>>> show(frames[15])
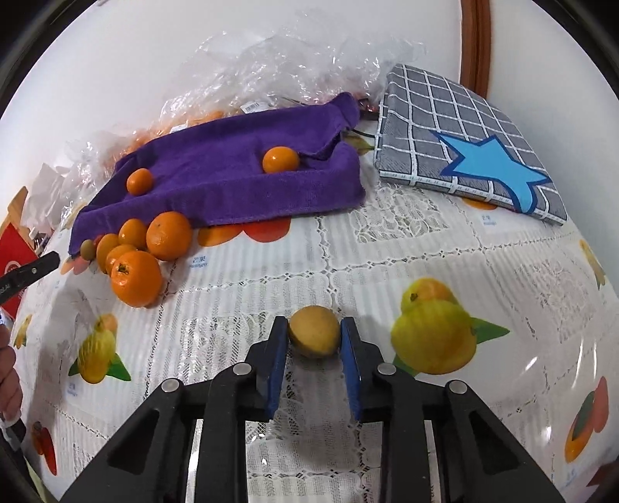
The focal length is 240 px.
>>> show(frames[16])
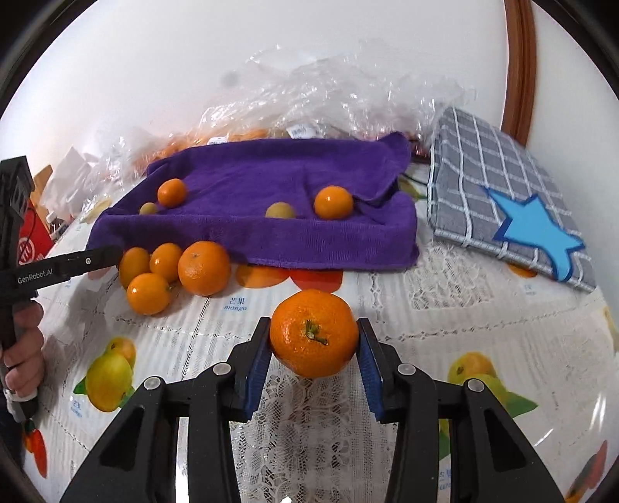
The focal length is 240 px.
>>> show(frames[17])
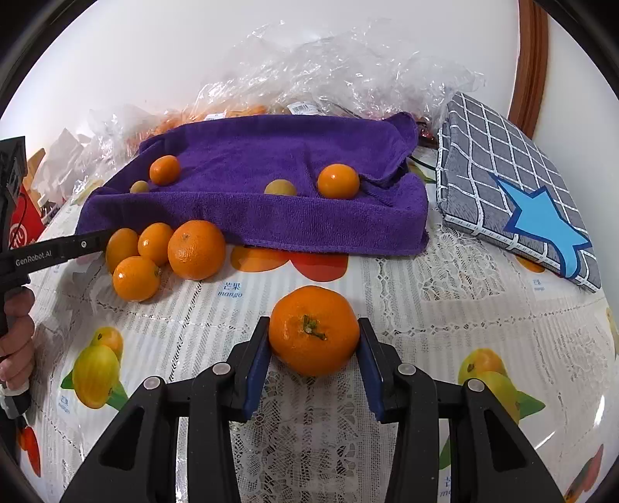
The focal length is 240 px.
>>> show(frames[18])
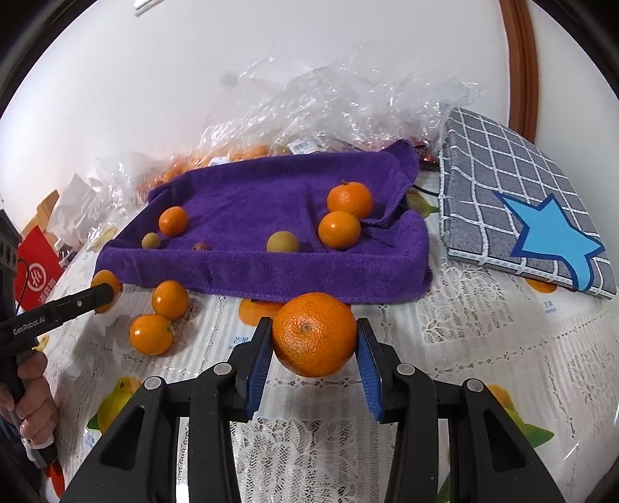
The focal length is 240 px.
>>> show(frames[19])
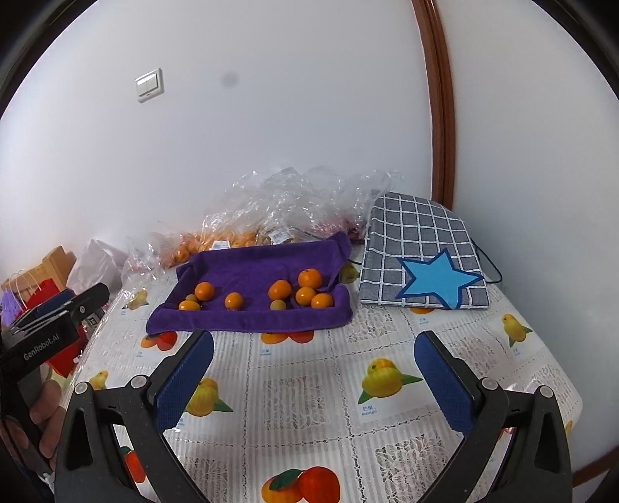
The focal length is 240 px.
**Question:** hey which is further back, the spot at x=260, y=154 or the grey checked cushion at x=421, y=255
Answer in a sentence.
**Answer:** Between the spot at x=260, y=154 and the grey checked cushion at x=421, y=255, the more distant from the lens is the spot at x=260, y=154.

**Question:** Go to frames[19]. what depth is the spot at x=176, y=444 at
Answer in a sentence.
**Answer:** The image puts the spot at x=176, y=444 at a depth of 20.0 centimetres.

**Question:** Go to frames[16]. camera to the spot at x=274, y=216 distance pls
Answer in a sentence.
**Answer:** Along the camera's viewing axis, the spot at x=274, y=216 is 19.1 centimetres out.

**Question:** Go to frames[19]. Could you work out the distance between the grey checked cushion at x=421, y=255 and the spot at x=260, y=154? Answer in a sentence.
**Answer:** The distance separating the grey checked cushion at x=421, y=255 and the spot at x=260, y=154 is roughly 46.8 centimetres.

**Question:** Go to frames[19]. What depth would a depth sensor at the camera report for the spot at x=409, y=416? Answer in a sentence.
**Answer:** The distance from the camera to the spot at x=409, y=416 is 22.0 centimetres.

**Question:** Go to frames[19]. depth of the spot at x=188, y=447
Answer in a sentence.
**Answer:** Looking through the camera, the spot at x=188, y=447 is about 20.1 centimetres away.

